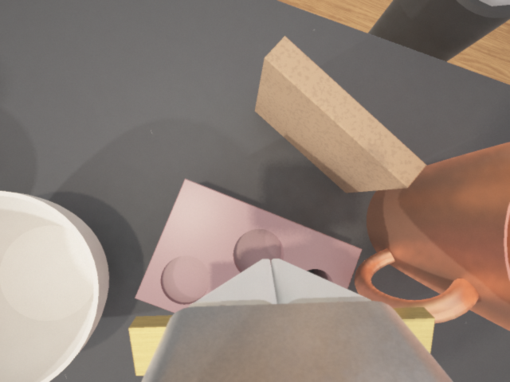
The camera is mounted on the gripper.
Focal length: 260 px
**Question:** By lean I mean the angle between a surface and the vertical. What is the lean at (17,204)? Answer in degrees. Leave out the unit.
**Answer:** 23

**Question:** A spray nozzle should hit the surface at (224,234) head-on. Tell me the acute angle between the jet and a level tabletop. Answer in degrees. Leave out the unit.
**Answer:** 90

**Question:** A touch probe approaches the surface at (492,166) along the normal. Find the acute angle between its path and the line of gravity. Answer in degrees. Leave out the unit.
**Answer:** 89

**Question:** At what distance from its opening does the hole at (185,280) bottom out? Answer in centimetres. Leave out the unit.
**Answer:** 0.3

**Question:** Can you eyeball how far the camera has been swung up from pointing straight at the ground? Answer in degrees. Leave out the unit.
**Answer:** 4

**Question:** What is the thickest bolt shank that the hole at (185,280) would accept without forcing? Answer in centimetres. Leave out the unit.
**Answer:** 2.9

